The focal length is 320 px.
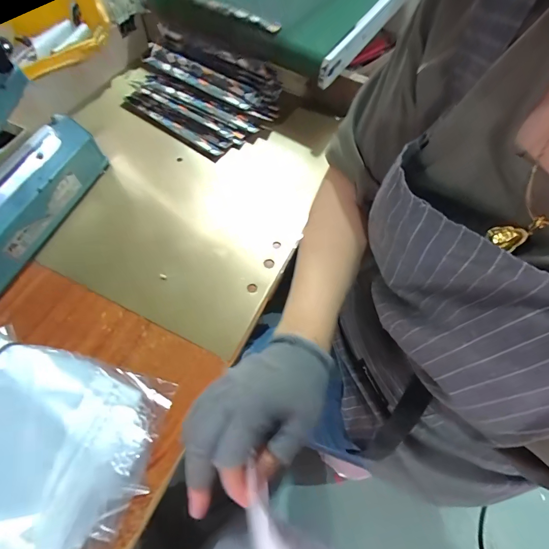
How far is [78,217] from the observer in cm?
54.2

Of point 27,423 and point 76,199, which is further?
point 76,199

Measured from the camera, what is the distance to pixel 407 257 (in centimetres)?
23.3

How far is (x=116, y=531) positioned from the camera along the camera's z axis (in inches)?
12.98

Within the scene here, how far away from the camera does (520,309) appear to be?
17.7cm

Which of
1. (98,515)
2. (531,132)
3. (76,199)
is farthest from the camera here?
(76,199)

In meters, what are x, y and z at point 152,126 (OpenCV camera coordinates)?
(-0.227, -0.274, 0.600)

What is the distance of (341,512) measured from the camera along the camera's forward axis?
82.1 cm

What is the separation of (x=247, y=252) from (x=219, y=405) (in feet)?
1.793

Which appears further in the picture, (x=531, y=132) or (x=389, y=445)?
(x=389, y=445)

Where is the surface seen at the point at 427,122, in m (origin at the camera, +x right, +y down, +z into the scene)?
(0.111, -0.110, 0.234)

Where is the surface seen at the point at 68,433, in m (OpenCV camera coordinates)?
(-0.221, 0.171, 0.347)

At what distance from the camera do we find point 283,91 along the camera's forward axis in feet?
2.088

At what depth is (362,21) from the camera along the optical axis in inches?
22.45

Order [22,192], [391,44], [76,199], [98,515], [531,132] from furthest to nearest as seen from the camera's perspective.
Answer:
[391,44] → [76,199] → [22,192] → [98,515] → [531,132]

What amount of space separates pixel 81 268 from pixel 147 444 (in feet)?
1.226

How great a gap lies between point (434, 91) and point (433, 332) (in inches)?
6.42

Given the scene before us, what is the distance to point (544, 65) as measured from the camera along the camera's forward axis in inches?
6.43

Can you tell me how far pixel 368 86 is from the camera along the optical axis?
30.5cm

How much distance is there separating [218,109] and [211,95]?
1.43 inches

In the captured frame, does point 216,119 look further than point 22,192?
Yes

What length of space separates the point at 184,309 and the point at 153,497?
0.439 meters

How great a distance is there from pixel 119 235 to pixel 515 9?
61.5 cm
